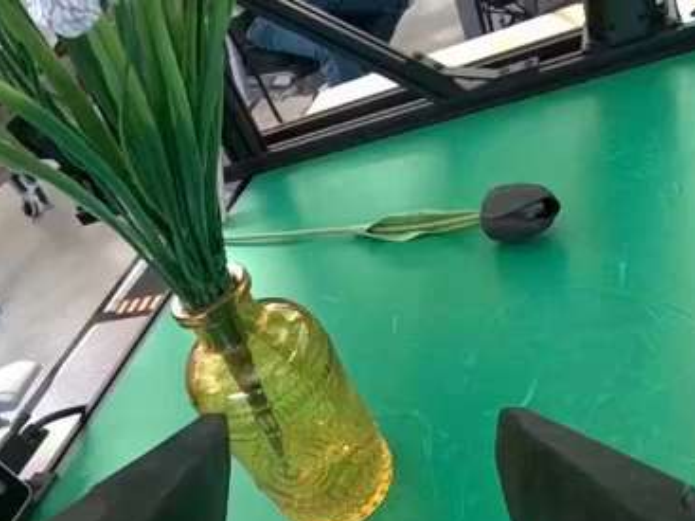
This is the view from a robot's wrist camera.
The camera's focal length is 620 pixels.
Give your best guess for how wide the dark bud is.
roughly 44 millimetres

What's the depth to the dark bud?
roughly 360 millimetres

